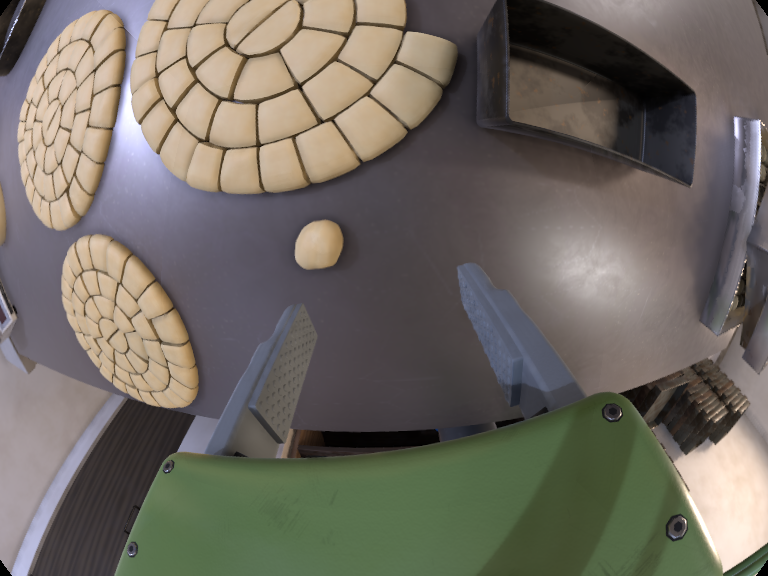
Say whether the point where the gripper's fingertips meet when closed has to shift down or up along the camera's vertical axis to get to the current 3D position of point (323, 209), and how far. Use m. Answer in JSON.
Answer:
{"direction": "up", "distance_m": 0.078}

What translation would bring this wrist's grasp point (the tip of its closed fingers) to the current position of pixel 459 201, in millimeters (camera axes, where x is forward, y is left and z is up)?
(102, -70, 86)

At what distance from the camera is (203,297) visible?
28.9cm

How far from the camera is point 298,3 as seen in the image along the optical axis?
0.151 meters

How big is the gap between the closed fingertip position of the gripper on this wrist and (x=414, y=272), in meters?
0.138

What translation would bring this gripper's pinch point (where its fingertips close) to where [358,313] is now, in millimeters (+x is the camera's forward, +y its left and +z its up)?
(153, 26, -21)

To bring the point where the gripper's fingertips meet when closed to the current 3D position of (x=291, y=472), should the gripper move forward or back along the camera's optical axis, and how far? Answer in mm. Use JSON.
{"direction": "back", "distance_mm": 104}

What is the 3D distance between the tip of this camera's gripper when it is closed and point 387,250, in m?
0.130

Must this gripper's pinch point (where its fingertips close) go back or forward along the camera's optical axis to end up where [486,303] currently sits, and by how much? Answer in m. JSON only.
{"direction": "back", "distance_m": 0.048}

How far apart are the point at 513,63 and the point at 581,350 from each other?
0.372 m

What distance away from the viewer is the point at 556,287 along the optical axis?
0.289 metres

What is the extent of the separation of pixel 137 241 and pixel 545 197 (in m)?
0.469

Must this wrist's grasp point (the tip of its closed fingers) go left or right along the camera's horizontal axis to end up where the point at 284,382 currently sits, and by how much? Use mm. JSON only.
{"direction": "left", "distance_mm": 38}

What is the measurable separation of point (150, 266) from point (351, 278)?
0.260m

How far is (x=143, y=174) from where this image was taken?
0.220 metres

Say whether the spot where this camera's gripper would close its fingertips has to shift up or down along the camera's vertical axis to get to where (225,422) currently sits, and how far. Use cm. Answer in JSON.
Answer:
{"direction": "down", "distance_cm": 3.7}

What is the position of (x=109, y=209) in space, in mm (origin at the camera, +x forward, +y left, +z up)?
(232, 353, 101)

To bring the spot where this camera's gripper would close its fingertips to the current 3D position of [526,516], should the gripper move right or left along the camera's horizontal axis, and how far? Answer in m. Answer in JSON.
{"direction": "right", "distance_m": 0.020}

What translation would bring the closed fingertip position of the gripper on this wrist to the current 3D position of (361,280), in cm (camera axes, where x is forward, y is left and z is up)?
(13.6, 2.2, 1.3)

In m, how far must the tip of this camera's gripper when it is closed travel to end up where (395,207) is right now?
0.131
